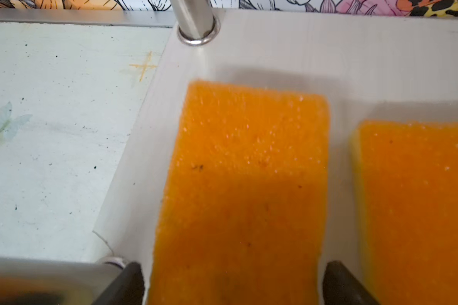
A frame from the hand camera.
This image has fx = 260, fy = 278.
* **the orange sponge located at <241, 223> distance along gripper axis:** 1 cm
